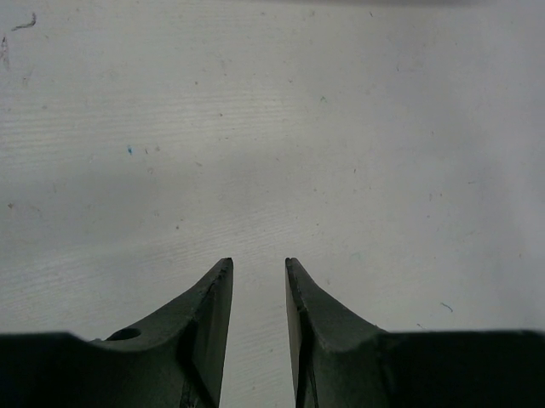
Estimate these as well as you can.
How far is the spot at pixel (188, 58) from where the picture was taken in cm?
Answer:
It's 23.4cm away.
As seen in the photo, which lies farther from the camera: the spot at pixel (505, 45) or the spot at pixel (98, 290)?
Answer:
The spot at pixel (505, 45), by depth.
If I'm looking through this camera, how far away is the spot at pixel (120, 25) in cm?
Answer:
I'd say 21.5cm.
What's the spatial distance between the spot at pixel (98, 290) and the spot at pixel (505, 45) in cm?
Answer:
About 46.4cm.
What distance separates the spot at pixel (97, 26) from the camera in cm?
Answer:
The camera is 20.9cm from the spot at pixel (97, 26).
